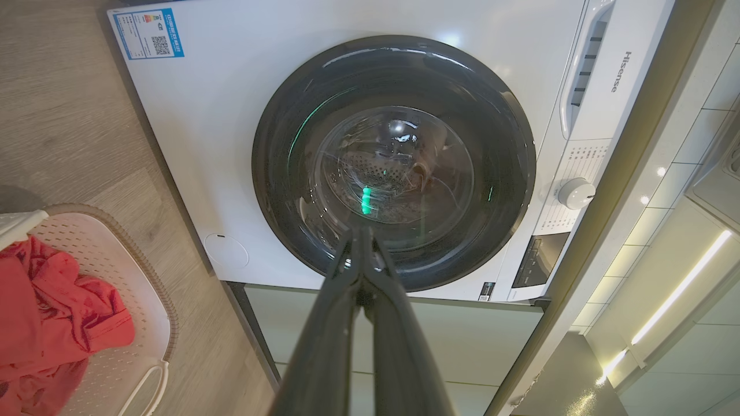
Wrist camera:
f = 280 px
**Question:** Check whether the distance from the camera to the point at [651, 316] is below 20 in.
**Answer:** No

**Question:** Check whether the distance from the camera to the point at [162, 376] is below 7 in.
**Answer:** No

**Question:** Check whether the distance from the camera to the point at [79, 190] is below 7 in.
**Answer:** No

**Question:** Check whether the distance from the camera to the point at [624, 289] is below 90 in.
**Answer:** Yes

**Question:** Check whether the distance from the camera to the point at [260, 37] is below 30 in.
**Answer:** Yes

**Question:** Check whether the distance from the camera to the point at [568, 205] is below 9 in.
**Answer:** No

